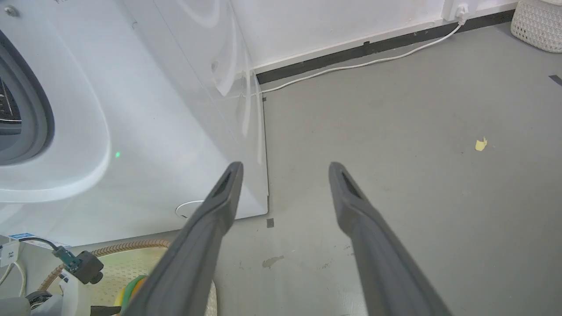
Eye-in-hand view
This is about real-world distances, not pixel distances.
Checking: how far is point (111, 139) from point (77, 155)? No need to be exact. approximately 0.10 m
Would point (488, 64) be farther from the viewpoint than point (111, 139)? yes
Camera-to-point (77, 155) range? No need to be exact. approximately 0.30 m
Could you tell me how far apart point (305, 182) and point (208, 71) really are? No need to be exact. approximately 0.34 m
